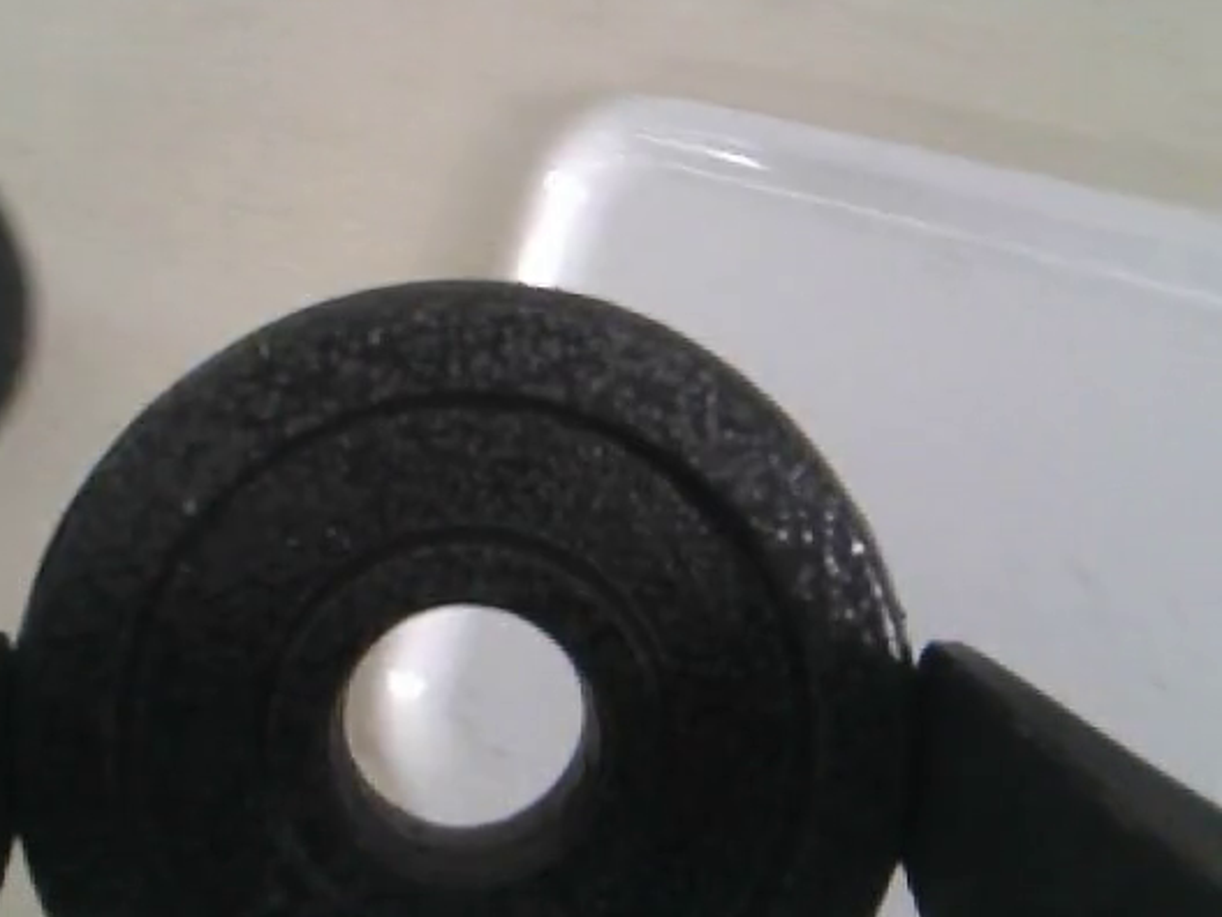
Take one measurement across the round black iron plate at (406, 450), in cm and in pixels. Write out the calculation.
Real size: about 8.5 cm
Edge pixels: (21, 649), (903, 649)
Size in pixels = 903 - 21 = 882 px
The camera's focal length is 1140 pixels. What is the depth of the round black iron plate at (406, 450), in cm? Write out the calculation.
Distance = focal length * real size / size in pixels = 1140 * 8.5 / 882 = 11.0 cm
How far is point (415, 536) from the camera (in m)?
0.112
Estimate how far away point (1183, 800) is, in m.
0.087
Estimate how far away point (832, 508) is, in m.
0.111
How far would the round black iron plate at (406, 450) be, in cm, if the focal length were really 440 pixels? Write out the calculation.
Distance = focal length * real size / size in pixels = 440 * 8.5 / 882 = 4.2 cm
